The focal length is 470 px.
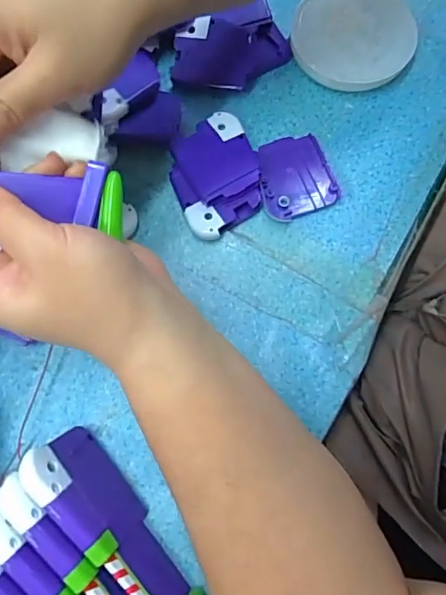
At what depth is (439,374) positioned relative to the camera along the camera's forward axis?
1.363 ft

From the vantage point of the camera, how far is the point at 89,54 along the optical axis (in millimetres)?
197

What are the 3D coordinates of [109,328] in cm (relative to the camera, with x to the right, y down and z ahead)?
(-5.0, 1.3, 20.8)

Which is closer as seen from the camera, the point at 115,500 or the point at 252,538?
the point at 252,538

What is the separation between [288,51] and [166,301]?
0.782ft

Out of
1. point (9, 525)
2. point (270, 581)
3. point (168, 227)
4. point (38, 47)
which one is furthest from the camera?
point (168, 227)

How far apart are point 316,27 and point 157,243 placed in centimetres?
20.3

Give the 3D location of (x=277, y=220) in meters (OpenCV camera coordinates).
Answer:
(0.038, -0.055, 0.326)

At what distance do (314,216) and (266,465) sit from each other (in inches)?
6.75

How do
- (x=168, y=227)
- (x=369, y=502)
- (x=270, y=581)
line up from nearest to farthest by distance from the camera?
(x=270, y=581)
(x=168, y=227)
(x=369, y=502)

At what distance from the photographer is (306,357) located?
1.016 feet

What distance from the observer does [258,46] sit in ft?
1.124

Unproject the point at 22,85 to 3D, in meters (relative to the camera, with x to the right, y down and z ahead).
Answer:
(-0.090, -0.095, 0.198)

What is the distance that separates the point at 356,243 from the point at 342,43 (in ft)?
0.505

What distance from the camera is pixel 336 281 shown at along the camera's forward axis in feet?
1.048

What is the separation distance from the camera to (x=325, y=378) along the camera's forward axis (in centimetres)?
30.7

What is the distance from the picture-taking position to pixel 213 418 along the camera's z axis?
0.713 ft

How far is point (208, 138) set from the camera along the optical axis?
1.035 feet

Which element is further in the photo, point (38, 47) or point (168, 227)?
point (168, 227)

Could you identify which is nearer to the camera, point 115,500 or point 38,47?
point 38,47

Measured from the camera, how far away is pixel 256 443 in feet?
0.763

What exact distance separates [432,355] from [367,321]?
14.5cm

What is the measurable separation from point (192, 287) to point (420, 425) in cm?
24.3
